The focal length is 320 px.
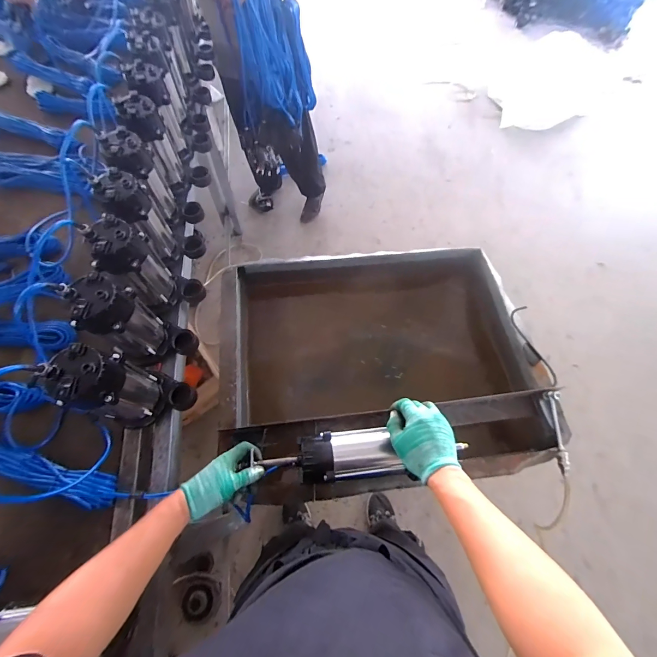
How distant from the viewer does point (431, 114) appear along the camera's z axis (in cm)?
212.9

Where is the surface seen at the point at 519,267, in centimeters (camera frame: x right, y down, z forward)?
(106.0, -34.0, 177.9)

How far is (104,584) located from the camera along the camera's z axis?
397 millimetres

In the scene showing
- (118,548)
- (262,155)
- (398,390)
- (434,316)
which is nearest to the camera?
(118,548)

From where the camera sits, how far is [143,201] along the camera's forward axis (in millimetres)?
663

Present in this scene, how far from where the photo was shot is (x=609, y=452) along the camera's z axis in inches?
61.85

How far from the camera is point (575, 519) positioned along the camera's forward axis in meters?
1.360

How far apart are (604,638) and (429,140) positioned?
2313 millimetres

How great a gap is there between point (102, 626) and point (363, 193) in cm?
194.8

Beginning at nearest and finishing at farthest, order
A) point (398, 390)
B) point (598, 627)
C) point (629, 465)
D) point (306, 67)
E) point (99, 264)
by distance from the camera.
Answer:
point (598, 627) → point (99, 264) → point (398, 390) → point (306, 67) → point (629, 465)

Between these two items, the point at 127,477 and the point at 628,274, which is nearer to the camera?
the point at 127,477

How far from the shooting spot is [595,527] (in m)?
1.349

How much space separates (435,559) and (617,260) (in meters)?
1.750

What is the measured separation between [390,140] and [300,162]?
895 mm

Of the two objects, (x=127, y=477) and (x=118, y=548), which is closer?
(x=118, y=548)

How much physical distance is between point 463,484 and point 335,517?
38.78 inches

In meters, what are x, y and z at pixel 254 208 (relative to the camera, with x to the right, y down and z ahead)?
(-0.431, -0.697, 1.869)

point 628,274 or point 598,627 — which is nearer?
point 598,627

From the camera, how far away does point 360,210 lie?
6.176 feet

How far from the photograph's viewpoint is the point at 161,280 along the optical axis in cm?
76.0

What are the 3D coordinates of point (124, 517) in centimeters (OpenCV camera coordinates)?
(-38.5, 35.6, 60.5)

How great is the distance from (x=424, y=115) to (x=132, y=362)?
2.336 metres

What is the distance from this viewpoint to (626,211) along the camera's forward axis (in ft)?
6.543
